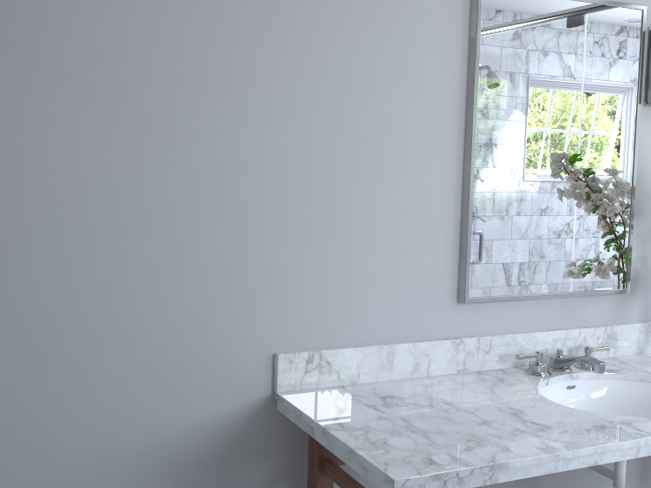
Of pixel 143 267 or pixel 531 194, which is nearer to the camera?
pixel 143 267

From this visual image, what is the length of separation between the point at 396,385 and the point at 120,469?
31.8 inches

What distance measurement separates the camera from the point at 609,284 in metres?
2.68

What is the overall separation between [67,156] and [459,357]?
132cm

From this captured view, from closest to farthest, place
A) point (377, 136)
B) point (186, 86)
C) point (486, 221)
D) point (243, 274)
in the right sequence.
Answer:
point (186, 86) → point (243, 274) → point (377, 136) → point (486, 221)

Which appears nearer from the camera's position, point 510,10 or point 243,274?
point 243,274

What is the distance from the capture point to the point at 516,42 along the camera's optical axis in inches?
94.3

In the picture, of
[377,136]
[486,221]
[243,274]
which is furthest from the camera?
[486,221]

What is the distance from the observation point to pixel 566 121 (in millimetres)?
2519

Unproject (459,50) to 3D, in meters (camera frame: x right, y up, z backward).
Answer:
(0.40, 0.59, -2.33)

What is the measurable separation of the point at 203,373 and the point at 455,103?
1091 mm

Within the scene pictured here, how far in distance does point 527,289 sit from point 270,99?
1057 mm

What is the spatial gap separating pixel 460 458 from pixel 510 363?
84cm

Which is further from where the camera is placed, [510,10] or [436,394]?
[510,10]

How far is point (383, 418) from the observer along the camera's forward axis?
6.55 ft

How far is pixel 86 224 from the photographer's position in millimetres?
1901

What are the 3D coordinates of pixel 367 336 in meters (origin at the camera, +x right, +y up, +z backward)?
(0.12, -0.27, -2.30)

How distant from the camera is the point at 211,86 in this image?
6.57 feet

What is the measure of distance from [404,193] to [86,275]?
946 millimetres

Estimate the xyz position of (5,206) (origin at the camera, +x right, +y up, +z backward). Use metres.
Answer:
(-0.76, 0.09, -1.81)

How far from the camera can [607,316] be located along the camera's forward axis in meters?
2.73

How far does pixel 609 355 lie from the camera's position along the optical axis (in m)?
2.72

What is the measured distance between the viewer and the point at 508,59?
2.39m
